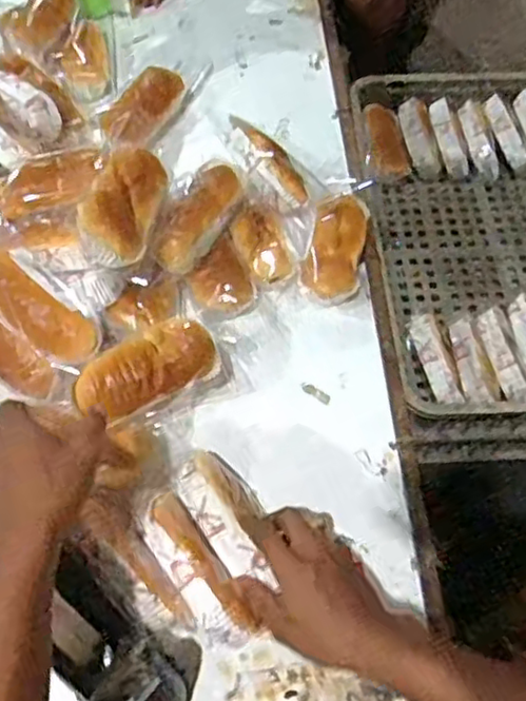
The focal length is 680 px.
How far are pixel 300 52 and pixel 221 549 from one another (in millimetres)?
737

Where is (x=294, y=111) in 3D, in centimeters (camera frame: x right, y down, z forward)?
(4.4, -32.8, 93.3)

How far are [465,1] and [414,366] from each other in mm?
937

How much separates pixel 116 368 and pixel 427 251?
59.0 centimetres

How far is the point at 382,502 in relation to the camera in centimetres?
67.7

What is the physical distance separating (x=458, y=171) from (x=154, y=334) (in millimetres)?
655

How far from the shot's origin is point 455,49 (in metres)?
1.470

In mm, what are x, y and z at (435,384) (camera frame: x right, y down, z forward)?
(221, 43, 871)

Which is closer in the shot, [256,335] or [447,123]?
[256,335]

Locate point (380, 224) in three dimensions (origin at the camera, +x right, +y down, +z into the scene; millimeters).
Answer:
(182, -196, 1056)

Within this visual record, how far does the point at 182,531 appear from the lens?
59.5cm

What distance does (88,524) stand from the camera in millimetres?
588

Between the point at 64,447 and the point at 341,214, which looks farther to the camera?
the point at 341,214

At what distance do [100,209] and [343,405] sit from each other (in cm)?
31.5

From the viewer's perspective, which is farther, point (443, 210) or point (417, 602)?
point (443, 210)

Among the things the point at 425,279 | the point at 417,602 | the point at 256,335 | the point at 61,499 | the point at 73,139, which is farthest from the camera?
the point at 425,279

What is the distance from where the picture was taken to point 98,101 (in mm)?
894

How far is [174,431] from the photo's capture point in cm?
69.3

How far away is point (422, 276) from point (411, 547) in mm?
491

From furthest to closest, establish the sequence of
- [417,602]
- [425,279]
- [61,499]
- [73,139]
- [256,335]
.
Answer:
1. [425,279]
2. [73,139]
3. [256,335]
4. [417,602]
5. [61,499]

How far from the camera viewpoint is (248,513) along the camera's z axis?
60.3cm

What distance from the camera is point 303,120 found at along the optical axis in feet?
3.028

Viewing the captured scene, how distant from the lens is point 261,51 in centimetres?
99.9
